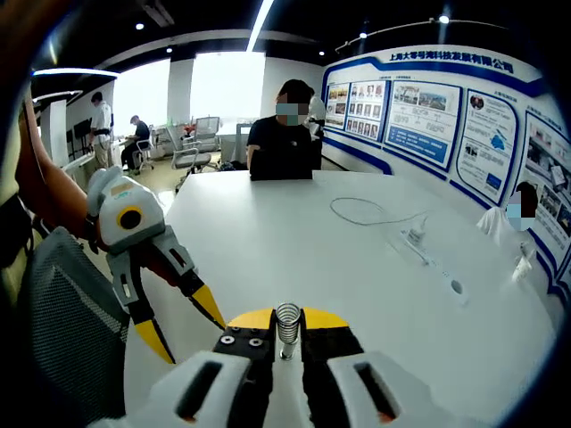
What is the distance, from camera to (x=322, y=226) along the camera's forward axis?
0.423 meters

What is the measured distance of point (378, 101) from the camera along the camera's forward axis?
2278 mm

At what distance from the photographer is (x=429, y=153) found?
1681mm

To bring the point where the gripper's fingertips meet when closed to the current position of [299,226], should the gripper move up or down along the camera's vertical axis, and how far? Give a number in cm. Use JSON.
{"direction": "up", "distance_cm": 5.0}

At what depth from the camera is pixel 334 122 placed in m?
3.661

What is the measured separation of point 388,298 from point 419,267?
13.3 centimetres

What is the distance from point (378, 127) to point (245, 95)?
9.728 feet

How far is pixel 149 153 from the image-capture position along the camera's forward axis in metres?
3.416

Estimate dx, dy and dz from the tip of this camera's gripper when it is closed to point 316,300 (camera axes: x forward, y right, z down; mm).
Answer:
(129, 36, 53)

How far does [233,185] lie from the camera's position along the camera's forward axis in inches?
22.92

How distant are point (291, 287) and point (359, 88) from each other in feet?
12.019

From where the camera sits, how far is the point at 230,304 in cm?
23.4

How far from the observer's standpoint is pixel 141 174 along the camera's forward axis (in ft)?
9.426

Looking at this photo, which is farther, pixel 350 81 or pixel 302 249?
pixel 350 81

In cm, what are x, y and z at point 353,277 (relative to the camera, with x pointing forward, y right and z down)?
(29.7, 11.1, 9.7)

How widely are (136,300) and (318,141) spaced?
7.933ft

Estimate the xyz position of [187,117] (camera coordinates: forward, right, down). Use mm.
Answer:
(3414, -2325, -2390)

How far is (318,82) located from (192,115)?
315.7 centimetres

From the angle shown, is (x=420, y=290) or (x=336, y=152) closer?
(x=420, y=290)

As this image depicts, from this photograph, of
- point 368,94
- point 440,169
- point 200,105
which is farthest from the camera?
point 200,105

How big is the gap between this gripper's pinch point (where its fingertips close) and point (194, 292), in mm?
103

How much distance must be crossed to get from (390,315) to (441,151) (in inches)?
87.92

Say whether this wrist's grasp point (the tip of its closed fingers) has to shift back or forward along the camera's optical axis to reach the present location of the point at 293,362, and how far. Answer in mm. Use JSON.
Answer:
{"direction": "forward", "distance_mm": 47}

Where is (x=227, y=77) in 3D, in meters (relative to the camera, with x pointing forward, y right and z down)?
(3.168, -1.365, -3.238)

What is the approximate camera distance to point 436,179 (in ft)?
5.441

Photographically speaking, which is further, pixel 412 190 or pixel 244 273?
pixel 412 190

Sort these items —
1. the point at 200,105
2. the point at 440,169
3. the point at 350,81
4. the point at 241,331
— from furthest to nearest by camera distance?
the point at 200,105 > the point at 350,81 > the point at 440,169 > the point at 241,331
